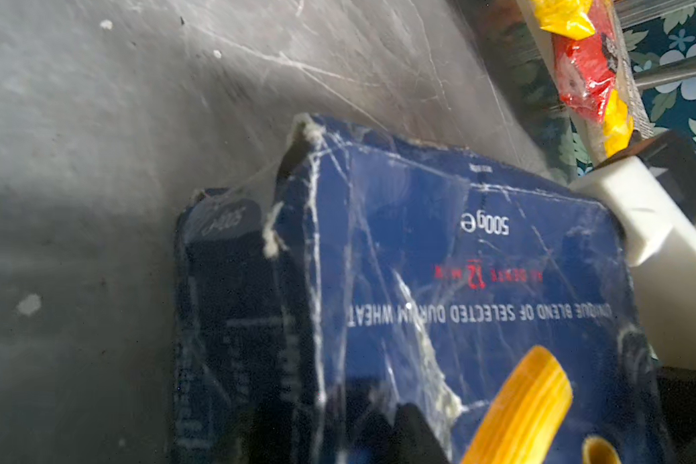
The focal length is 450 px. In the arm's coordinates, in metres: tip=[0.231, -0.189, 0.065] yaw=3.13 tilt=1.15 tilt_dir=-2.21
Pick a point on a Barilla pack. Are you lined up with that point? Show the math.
Barilla pack: pixel (397, 269)
Spot straight below the gripper: (177, 410)
Error right in the picture: about -0.002 m
Error up in the picture: about 0.029 m
Picture right, in the arm's axes = (cos(yaw), sin(yaw)) = (cos(3.13), sin(3.13)) = (-1.000, 0.012)
Picture up, in the arm's axes = (-sin(yaw), cos(yaw)) = (-0.012, -1.000)
Move = error right * picture right + error up * picture up = -0.002 * (-1.000, 0.012) + 0.029 * (-0.012, -1.000) = (0.002, -0.029) m
Goal = tip + move = (0.231, -0.189) + (0.002, -0.029) = (0.233, -0.218) m
Distance to move = sqrt(0.002^2 + (-0.029)^2) = 0.029 m
Lined up (within 0.02 m)? 0.029 >= 0.02, so no
